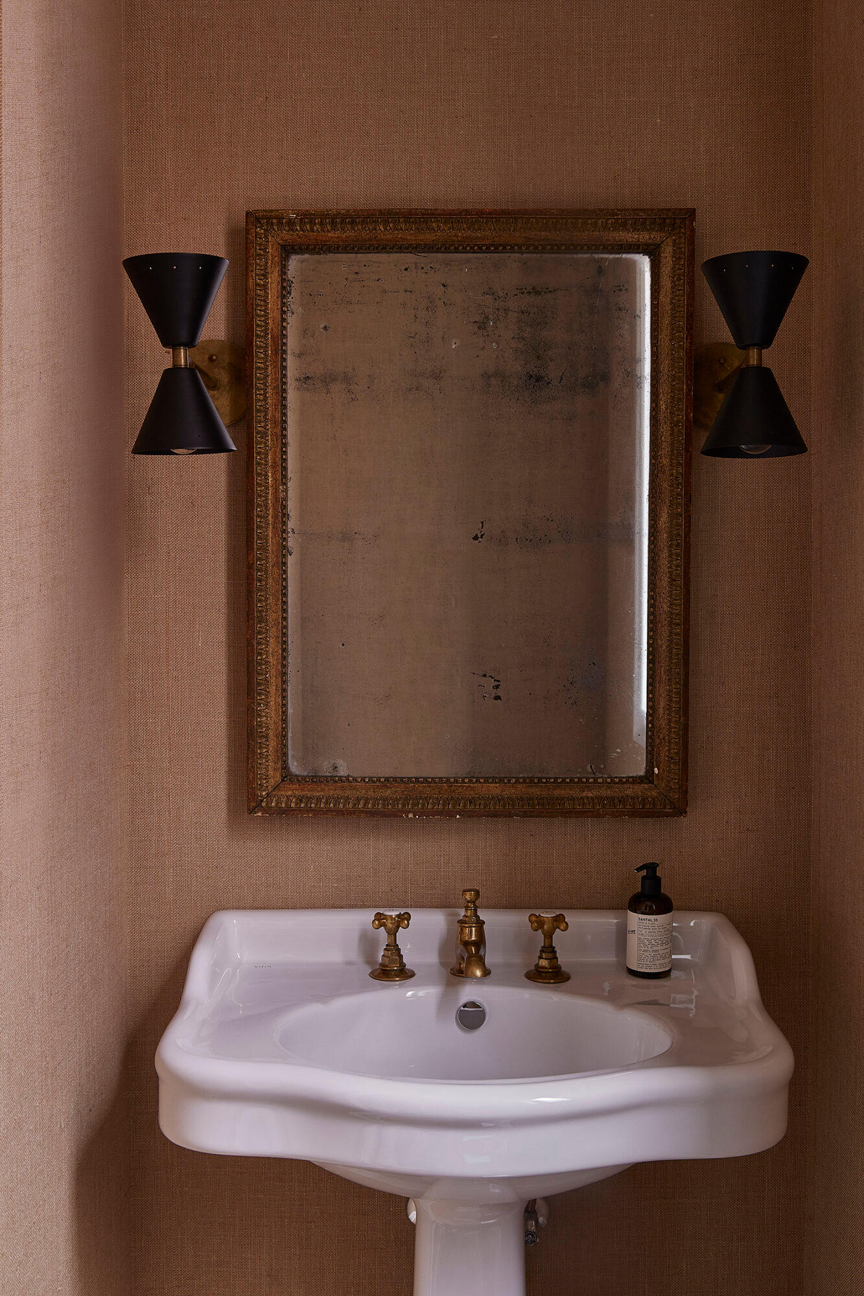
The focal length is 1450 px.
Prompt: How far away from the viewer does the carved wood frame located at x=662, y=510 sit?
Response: It's roughly 165.0 centimetres from the lens.

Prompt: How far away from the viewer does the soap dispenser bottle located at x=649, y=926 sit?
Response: It's roughly 159.1 centimetres from the lens.

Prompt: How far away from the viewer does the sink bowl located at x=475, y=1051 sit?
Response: It's roughly 159.5 centimetres from the lens.

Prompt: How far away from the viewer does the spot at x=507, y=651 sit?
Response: It's roughly 166.5 centimetres from the lens.

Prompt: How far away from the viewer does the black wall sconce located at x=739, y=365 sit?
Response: It's roughly 162.8 centimetres from the lens.

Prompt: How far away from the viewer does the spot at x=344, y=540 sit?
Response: It's roughly 166.6 centimetres from the lens.

